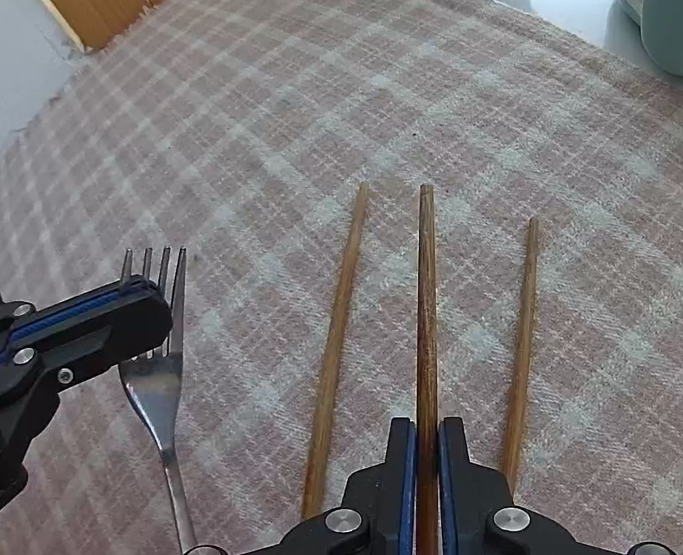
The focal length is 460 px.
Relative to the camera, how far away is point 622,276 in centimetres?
16.0

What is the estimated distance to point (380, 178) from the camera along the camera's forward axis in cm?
21.8

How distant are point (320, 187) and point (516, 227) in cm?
9.9

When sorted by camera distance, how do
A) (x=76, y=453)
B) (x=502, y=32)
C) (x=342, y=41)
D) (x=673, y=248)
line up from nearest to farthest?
(x=673, y=248), (x=76, y=453), (x=502, y=32), (x=342, y=41)

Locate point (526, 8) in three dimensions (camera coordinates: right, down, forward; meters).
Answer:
(0.115, -0.187, 0.251)

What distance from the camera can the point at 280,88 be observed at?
0.906 ft

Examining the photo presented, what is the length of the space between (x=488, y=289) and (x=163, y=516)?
0.596 ft

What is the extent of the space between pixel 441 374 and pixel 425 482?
0.222ft

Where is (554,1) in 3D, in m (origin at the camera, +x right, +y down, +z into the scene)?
(0.136, -0.197, 0.248)

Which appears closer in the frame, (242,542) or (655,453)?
(655,453)

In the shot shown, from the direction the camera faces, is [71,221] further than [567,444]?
Yes

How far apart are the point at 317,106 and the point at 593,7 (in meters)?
0.200

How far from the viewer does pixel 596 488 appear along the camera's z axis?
132mm

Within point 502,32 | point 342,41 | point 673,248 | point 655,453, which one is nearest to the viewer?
point 655,453

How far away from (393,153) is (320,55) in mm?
113

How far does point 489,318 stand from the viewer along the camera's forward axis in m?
0.172

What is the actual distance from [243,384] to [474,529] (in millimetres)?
142

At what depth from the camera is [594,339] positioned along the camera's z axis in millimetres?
154

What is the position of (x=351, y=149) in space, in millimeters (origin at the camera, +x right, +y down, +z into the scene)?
(4, -67, 233)

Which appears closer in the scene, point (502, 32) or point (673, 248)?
point (673, 248)

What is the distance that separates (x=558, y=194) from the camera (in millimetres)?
185

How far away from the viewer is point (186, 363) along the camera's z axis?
0.211 metres

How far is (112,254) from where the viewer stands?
26.6cm
